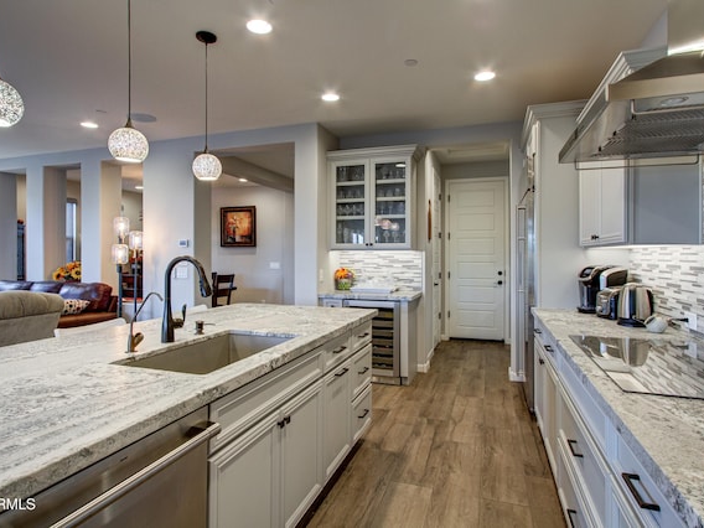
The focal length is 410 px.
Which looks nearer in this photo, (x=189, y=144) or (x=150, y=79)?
(x=150, y=79)

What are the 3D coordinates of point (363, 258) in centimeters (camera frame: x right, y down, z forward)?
(14, -7, 496)

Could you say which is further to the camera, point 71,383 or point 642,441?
point 71,383

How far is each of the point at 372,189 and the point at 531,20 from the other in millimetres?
2255

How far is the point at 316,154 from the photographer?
4.34 m

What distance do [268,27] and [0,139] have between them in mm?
4705

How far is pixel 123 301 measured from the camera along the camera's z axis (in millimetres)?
5664

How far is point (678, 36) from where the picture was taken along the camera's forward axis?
69.6 inches

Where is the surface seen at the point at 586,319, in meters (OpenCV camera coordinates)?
(1.45, 0.34, 2.54)

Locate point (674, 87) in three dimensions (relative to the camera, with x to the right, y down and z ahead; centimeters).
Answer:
(96, -53, 123)

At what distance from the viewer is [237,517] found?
1.33 m

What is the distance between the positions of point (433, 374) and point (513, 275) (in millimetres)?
1394

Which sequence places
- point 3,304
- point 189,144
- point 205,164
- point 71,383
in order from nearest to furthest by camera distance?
point 71,383 → point 3,304 → point 205,164 → point 189,144

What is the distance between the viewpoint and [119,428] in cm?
88

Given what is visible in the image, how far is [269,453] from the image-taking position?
1.53 m

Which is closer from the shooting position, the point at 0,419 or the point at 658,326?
the point at 0,419

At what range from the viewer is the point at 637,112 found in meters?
1.39

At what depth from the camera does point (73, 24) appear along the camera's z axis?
2.48m

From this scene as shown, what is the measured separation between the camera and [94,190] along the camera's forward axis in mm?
5482

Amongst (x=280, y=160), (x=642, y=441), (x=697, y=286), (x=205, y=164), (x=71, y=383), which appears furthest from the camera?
(x=280, y=160)

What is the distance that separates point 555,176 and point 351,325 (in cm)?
202

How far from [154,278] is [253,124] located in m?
2.30

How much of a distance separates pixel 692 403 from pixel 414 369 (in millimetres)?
3466
